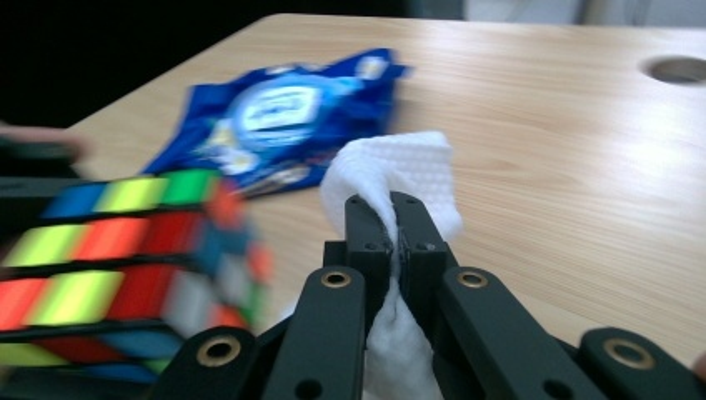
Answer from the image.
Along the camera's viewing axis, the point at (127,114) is 421 millimetres out.
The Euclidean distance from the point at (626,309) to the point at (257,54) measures 477 millimetres.
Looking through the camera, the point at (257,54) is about 486 millimetres away.
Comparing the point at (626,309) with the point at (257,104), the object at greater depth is the point at (257,104).
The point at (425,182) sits 136 millimetres from the camera.
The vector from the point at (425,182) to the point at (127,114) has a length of 418 millimetres.
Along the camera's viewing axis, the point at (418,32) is 441 millimetres out.
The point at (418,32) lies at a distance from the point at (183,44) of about 779 millimetres.
